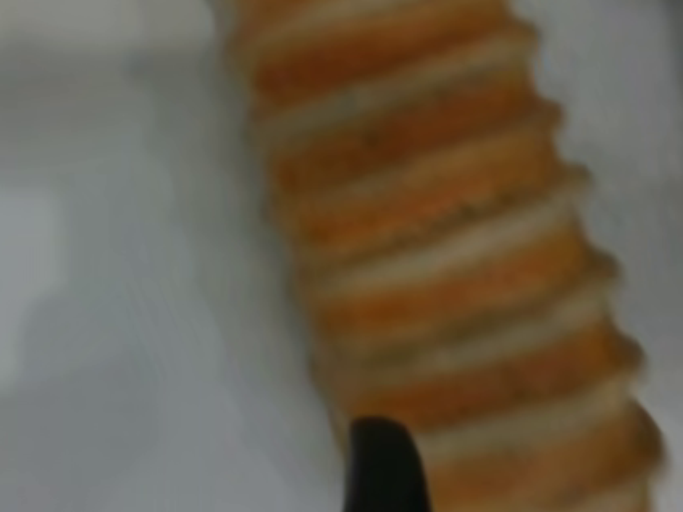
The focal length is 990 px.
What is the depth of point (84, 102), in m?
0.218
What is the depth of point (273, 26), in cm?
19.3
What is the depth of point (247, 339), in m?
0.225
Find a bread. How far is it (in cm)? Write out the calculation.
Position in the image: (452, 280)
Edges: (294, 277), (589, 184)
Apparent size = sqrt((589 - 294)^2 + (277 - 184)^2) = 309 px
True size ≈ 6.2 cm
Distance = focal length * true size / apparent size = 990 * 6.2 / 309 = 19.9 cm
